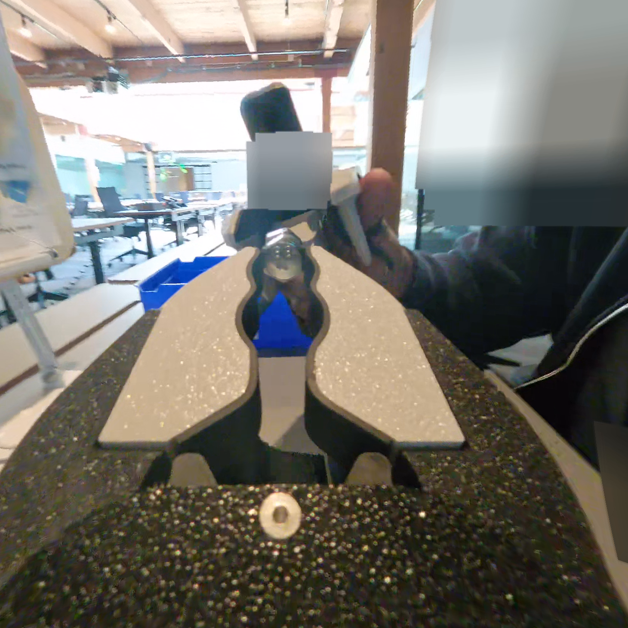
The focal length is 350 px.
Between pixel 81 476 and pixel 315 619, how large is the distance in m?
0.041

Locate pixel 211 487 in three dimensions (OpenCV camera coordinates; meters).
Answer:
(-0.016, 0.026, 0.054)

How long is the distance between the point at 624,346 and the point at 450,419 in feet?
1.088

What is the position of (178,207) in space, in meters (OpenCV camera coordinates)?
(-1.896, -1.504, 4.506)

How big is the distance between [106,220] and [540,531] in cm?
337.3

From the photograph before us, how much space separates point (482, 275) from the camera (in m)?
0.394

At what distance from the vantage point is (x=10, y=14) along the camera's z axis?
12.879 ft

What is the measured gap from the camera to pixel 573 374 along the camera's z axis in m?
0.359

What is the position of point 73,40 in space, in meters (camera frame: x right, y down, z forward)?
(-3.393, -3.873, 4.227)

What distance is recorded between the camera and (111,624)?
4.1cm

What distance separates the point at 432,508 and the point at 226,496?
30mm

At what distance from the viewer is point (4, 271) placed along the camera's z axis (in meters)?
0.301

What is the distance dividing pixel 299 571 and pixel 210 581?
0.011 metres

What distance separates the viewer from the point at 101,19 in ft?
14.046

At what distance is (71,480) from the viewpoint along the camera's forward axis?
0.184ft

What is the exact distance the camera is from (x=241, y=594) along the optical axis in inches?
1.76

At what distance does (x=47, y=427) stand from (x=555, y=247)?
0.430m

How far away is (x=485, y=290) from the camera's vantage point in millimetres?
394
